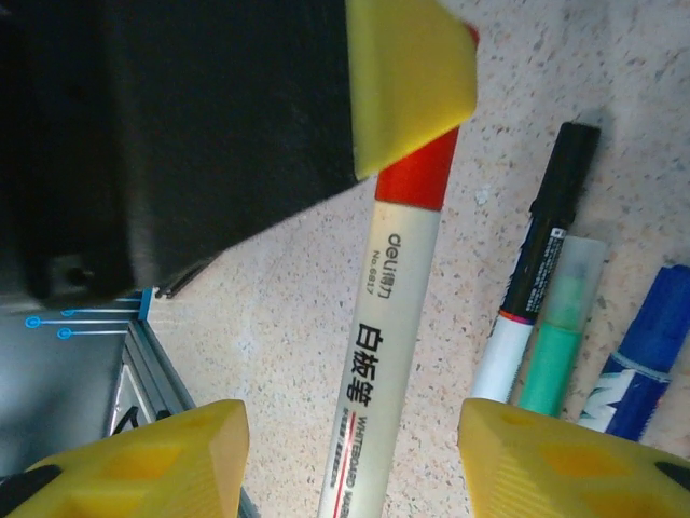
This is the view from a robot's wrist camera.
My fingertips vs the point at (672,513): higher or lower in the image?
higher
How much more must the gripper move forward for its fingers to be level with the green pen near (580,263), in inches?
3.0 inches
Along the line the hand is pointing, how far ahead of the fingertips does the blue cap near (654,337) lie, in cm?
4.4 centimeters
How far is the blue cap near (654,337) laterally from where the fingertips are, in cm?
9.9 centimeters right
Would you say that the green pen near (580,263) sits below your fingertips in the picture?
no
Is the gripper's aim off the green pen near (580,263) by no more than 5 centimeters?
no
